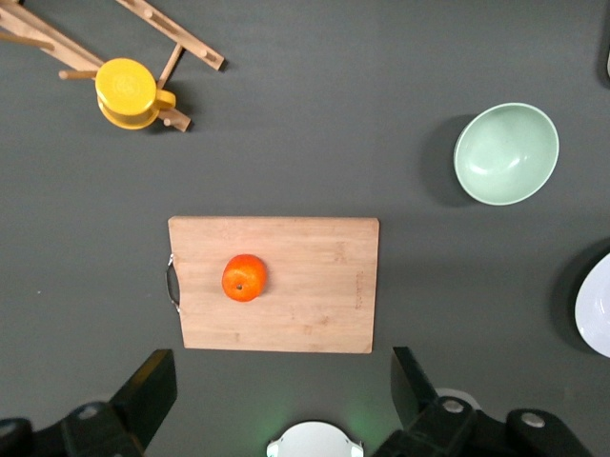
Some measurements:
If the left and right halves of the photo were swapped, would the yellow cup at 130,99 end up in the left half?
no
If the yellow cup at 130,99 is the target, which direction of camera turn would worsen the aim, left or right?
right
In the camera view, which side of the orange at 244,275, right or left, faces away from the gripper?
left
